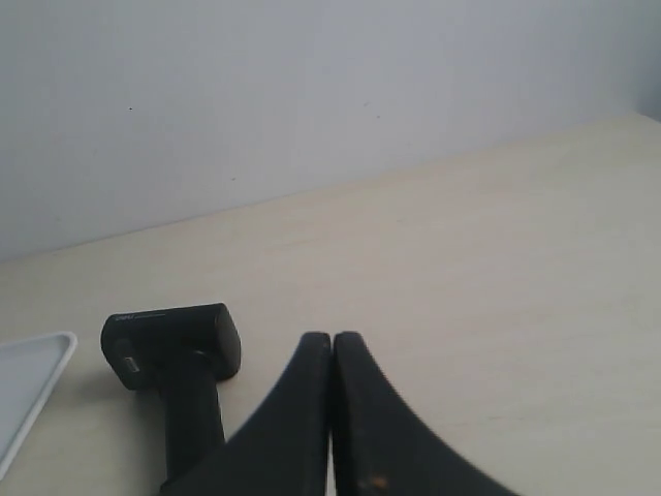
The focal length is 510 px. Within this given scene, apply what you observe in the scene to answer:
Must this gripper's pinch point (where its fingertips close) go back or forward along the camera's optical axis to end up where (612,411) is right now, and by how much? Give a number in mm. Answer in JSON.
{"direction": "forward", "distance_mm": 191}

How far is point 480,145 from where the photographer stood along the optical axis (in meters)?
0.685

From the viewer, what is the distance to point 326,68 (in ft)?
2.026

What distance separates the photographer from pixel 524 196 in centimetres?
55.8

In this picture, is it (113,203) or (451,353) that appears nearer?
(451,353)

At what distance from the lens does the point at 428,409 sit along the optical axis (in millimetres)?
342

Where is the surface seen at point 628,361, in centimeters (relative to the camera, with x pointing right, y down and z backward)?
(19.9, 8.7, -34.1)

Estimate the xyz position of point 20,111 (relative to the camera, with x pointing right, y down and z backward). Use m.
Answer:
(-0.373, -0.143, -0.620)

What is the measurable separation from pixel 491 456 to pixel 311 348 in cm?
24.7

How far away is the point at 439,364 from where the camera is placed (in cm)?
37.6

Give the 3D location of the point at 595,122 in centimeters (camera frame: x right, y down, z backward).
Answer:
(35.2, -14.1, -67.9)

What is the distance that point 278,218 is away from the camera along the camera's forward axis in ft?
2.134

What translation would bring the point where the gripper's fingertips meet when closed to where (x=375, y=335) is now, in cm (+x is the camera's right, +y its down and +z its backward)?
(3.7, 5.3, -29.9)

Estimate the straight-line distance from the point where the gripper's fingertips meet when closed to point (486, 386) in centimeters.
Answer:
26.2

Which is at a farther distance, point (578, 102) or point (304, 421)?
point (578, 102)

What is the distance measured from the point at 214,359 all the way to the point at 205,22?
0.388m

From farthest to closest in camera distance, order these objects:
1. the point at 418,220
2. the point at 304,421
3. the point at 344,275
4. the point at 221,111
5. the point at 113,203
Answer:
the point at 113,203 → the point at 221,111 → the point at 418,220 → the point at 344,275 → the point at 304,421

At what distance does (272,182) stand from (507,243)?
0.330 m

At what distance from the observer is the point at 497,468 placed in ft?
0.972

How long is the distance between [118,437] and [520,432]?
0.285m

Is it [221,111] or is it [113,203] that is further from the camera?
[113,203]

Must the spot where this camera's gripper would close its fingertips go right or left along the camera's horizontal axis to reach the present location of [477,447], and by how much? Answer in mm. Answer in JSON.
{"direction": "right", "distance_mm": 88}

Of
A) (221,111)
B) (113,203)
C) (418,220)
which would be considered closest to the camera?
(418,220)

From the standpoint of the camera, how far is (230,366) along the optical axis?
0.400 m

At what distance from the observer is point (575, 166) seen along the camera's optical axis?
589 mm

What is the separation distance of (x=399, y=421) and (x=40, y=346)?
0.536m

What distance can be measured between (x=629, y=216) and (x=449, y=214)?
0.553ft
